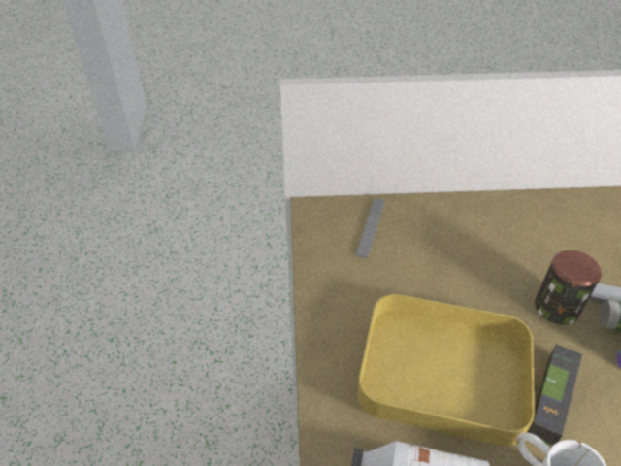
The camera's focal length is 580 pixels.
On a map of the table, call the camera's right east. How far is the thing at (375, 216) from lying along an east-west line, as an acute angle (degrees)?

74

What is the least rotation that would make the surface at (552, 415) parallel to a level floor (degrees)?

0

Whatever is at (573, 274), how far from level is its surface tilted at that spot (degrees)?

1

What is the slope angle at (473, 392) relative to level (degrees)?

0

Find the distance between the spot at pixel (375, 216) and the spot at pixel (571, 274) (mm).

377

